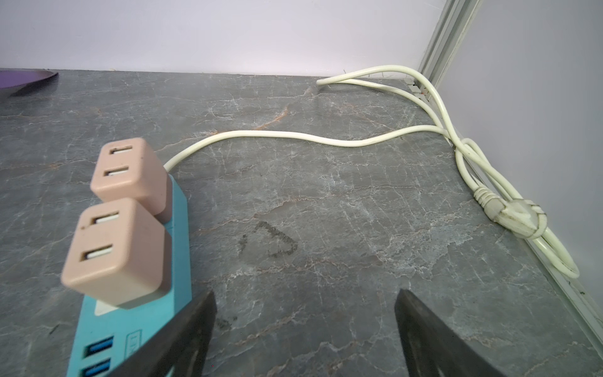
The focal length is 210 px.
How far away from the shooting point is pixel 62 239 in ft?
0.577

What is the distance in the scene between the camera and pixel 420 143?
0.917ft

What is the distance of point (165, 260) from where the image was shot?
128mm

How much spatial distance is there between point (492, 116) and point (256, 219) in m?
0.334

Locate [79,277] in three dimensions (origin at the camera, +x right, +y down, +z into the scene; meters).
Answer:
(-0.096, 0.038, 0.090)

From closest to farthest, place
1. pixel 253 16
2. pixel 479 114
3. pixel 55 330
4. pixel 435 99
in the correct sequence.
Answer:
pixel 55 330
pixel 435 99
pixel 479 114
pixel 253 16

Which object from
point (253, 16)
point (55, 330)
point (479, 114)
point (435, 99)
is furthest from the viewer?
point (253, 16)

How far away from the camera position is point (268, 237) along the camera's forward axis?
186 millimetres

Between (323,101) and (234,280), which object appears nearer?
(234,280)

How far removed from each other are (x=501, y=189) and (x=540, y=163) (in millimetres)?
60

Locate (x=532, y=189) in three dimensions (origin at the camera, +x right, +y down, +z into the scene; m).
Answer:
(0.254, 0.008, 0.235)

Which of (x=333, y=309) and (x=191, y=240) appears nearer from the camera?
(x=333, y=309)

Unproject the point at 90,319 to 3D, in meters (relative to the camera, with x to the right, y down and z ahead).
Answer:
(-0.119, 0.072, 0.118)

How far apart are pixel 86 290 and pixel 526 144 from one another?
39.3 cm

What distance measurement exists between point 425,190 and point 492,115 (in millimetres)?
166

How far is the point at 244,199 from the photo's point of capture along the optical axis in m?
0.209

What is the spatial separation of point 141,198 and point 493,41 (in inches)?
17.46

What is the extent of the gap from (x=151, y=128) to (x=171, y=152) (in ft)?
0.187

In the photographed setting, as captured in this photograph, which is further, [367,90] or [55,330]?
[367,90]

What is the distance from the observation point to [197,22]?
333 millimetres

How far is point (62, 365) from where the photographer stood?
12.9 cm

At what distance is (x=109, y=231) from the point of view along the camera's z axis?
101mm

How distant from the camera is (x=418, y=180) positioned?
23.9 centimetres
